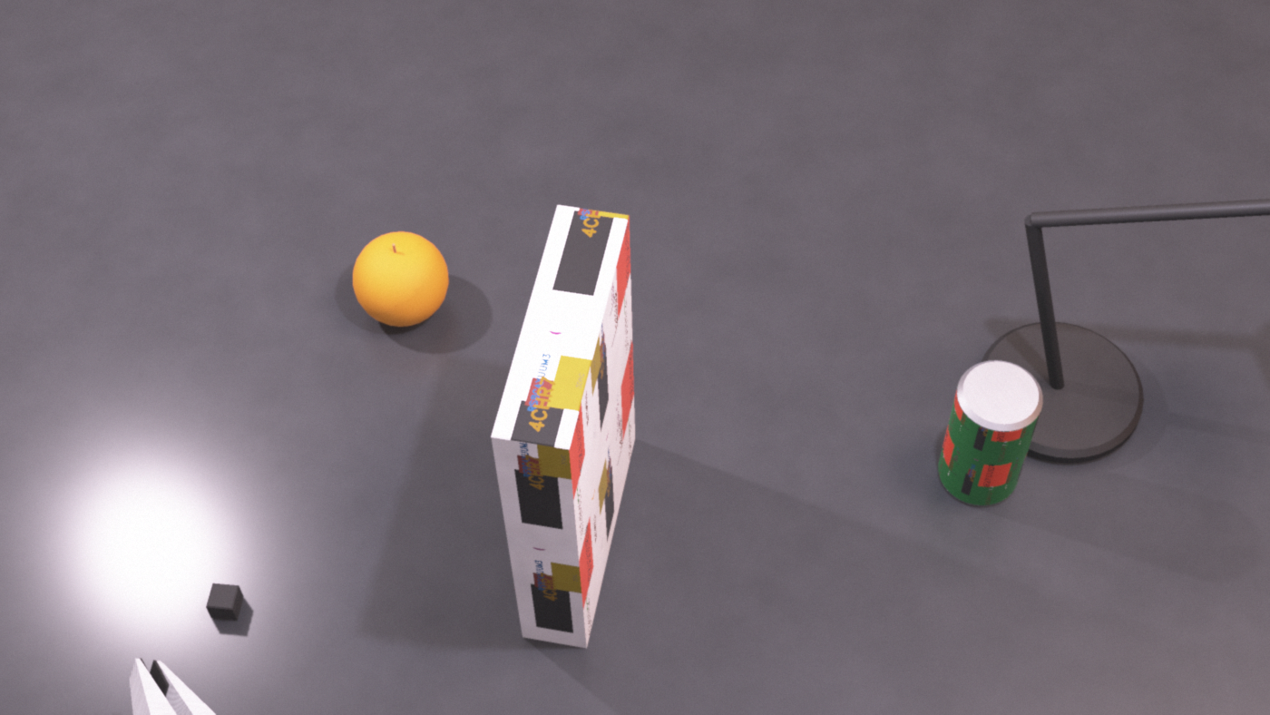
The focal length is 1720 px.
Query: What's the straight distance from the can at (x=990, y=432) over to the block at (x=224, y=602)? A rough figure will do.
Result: roughly 2 ft
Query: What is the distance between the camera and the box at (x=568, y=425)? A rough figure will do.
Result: Looks like 4 ft.
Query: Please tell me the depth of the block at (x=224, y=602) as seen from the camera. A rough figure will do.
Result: 4 ft, roughly.
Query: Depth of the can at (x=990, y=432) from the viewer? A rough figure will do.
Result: About 4 ft.
